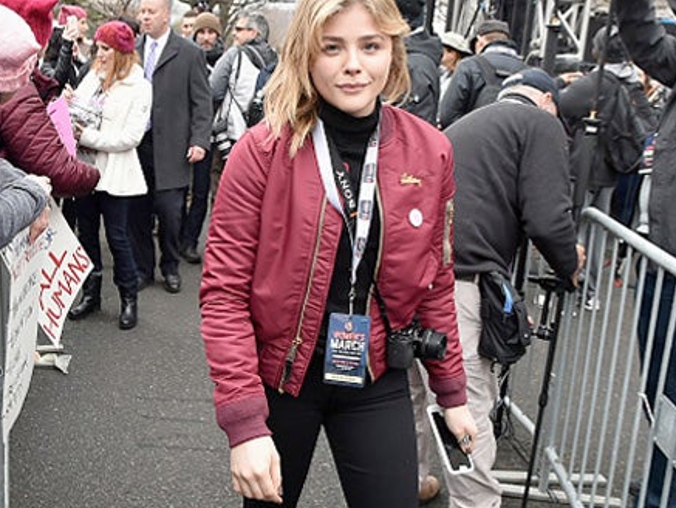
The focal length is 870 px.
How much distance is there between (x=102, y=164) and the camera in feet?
18.4

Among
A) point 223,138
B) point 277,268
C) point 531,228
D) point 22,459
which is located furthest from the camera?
point 223,138

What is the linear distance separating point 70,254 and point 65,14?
272 centimetres

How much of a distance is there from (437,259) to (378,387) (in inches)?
14.5

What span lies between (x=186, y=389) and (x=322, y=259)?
2930 mm

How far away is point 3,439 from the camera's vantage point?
8.08ft

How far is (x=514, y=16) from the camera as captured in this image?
8661 mm

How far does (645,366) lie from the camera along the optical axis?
3.01 m

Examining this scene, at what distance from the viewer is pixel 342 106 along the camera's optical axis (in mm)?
2074

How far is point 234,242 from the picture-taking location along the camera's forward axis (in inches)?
80.9

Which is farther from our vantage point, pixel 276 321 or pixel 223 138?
pixel 223 138

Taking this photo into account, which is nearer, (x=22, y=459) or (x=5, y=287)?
(x=5, y=287)

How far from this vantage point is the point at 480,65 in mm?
6027

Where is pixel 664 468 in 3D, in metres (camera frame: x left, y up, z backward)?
(-1.21, -0.80, -3.22)

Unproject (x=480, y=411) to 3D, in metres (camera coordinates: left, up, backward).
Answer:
(-0.54, -0.60, -3.29)

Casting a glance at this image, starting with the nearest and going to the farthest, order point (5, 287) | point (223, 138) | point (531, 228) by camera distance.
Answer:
point (5, 287)
point (531, 228)
point (223, 138)

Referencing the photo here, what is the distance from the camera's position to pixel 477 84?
6.01m

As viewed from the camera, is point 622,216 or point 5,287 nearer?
point 5,287

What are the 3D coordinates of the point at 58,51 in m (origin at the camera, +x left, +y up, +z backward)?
(1.95, 1.41, -6.05)

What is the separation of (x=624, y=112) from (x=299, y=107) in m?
5.11

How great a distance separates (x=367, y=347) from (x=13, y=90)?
157 cm

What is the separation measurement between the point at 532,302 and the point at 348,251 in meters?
5.14

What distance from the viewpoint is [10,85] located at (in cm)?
282
